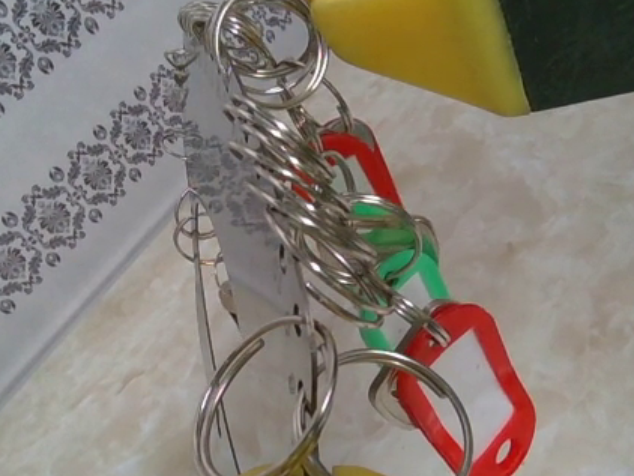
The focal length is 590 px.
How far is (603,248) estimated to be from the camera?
1.238ft

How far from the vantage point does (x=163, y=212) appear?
630mm

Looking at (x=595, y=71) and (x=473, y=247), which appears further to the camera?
(x=473, y=247)

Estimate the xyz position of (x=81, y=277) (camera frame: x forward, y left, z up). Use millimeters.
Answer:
(589, 237, -39)

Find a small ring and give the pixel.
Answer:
(263,412)

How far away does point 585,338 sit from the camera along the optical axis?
0.340 metres

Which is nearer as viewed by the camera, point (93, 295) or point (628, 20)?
point (628, 20)

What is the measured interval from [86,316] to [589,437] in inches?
17.48

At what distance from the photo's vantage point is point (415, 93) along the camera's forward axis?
0.585m

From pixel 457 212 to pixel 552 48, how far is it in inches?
14.23

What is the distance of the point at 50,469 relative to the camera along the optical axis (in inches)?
17.30

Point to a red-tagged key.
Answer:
(470, 401)

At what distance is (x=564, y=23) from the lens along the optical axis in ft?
0.304

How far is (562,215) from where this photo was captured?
0.409 m

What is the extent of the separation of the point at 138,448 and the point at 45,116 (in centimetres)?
31.5

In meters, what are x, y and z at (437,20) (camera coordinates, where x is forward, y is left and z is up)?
(0.094, -0.019, 0.033)

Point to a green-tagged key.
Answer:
(409,274)

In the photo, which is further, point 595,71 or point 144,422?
point 144,422

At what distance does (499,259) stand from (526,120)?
0.487ft

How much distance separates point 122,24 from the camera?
1.910ft
